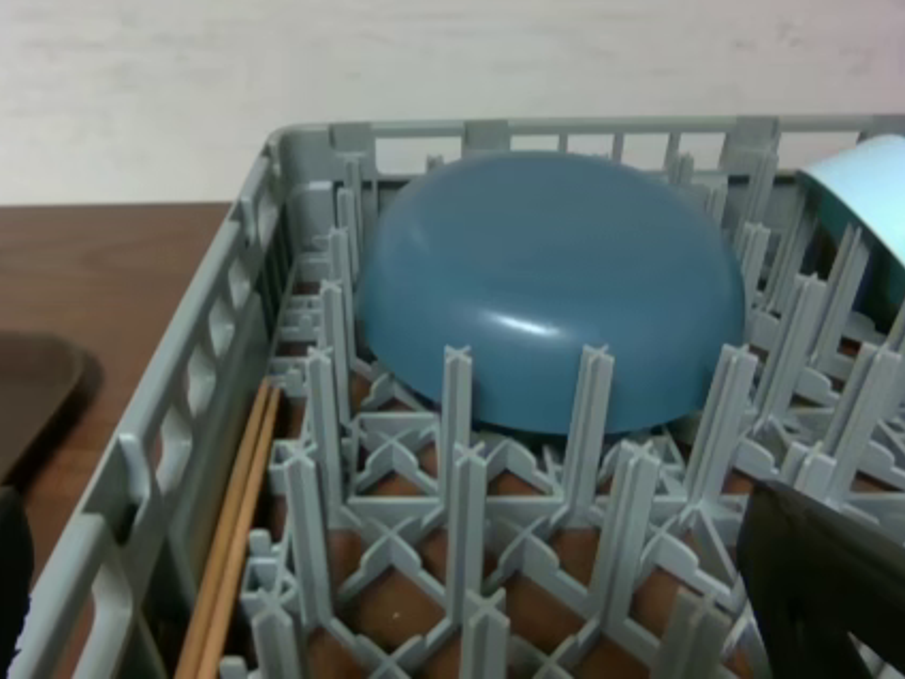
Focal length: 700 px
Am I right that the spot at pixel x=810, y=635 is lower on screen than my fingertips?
yes
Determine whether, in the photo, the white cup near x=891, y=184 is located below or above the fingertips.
above
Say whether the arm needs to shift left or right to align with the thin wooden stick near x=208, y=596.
left
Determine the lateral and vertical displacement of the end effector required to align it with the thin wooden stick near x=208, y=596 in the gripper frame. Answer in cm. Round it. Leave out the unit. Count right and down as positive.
[-7, +13]
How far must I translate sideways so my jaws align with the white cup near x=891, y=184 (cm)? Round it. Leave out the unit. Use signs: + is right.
+25
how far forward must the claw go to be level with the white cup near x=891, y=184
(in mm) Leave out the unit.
260
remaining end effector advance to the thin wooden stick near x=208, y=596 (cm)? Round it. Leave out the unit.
11
